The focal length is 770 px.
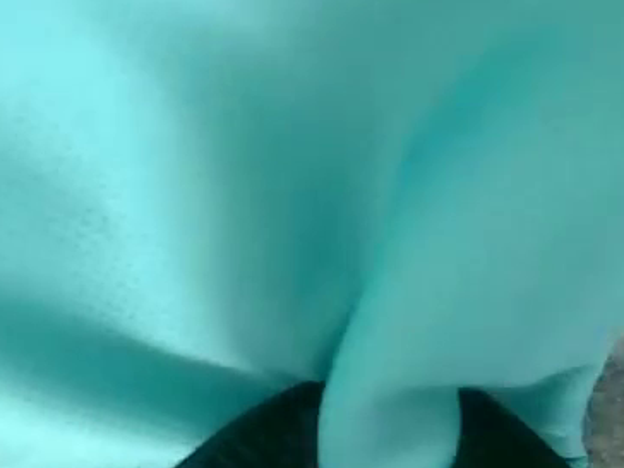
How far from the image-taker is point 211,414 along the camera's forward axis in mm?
129

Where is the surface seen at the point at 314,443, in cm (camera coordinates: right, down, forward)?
(0.0, 3.2, 11.8)

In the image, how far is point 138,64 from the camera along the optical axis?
102 mm

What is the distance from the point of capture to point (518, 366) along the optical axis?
11.5 cm

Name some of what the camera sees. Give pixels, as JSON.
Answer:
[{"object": "teal shirt", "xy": [369, 117]}]

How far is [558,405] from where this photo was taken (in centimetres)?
11.5

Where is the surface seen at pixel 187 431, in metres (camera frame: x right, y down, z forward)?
(-0.020, 0.032, 0.129)

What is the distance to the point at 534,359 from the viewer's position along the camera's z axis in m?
0.11

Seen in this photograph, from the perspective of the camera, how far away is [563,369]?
114mm

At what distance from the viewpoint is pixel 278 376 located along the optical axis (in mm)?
128

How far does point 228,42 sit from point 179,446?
0.07m

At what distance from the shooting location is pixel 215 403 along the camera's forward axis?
5.07 inches
